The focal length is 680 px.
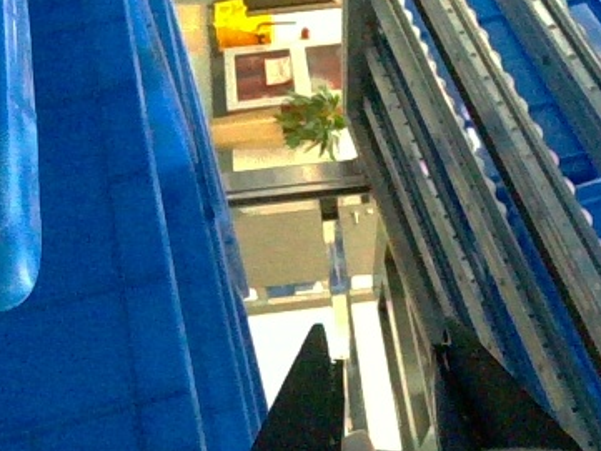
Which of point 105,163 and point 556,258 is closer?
point 105,163

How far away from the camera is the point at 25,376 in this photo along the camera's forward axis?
334mm

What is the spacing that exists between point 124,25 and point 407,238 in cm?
83.8

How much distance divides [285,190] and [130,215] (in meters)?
0.96

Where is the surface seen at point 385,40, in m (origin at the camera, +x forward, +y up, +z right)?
(1.180, 0.333, 0.153)

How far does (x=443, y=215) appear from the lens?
1.02 m

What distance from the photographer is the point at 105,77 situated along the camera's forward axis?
0.44 meters

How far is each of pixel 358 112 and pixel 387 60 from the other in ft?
0.76

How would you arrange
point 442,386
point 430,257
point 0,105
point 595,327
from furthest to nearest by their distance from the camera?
point 430,257
point 595,327
point 0,105
point 442,386

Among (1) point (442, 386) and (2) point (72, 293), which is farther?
(2) point (72, 293)

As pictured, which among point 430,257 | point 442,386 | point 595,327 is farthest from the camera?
point 430,257

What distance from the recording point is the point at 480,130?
2.730 feet

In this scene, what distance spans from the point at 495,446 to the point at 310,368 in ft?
0.08

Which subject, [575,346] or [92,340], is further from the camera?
[575,346]

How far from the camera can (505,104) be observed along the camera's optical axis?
720 mm

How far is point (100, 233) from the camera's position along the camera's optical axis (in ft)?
1.23

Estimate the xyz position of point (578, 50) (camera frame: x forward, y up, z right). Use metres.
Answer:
(0.595, 0.161, 0.254)

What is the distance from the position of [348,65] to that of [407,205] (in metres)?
0.32

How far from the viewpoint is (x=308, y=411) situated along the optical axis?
0.258 feet

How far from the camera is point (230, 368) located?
25.21 inches

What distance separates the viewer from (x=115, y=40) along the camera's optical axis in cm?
45.5

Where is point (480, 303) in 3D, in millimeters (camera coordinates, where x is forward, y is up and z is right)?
(948, -111, 256)

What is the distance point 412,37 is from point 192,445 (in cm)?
80.7
